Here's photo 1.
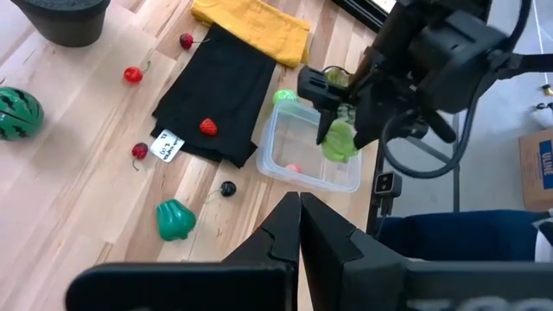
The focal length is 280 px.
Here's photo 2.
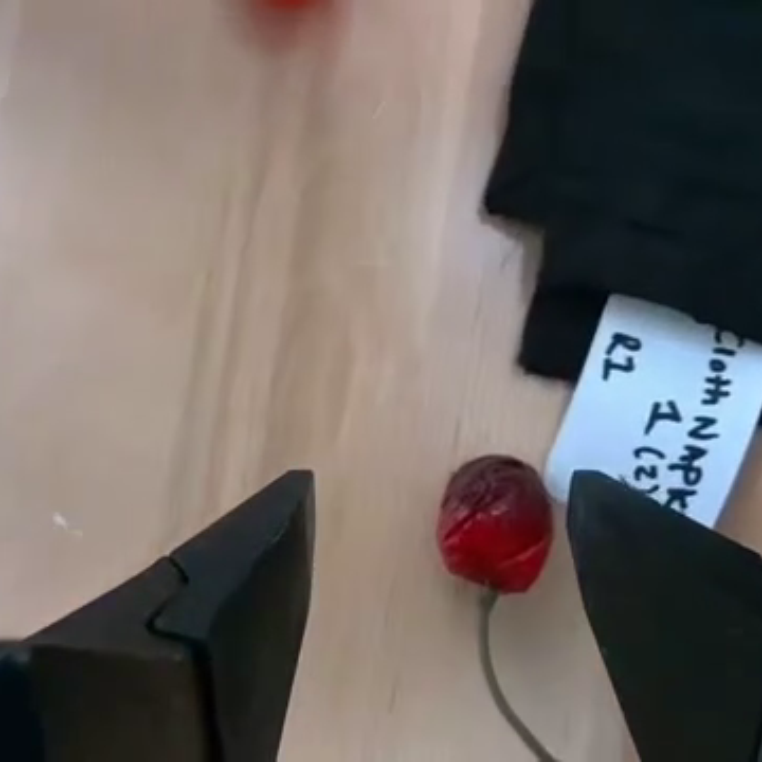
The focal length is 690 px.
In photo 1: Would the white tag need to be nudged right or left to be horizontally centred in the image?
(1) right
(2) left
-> (1) right
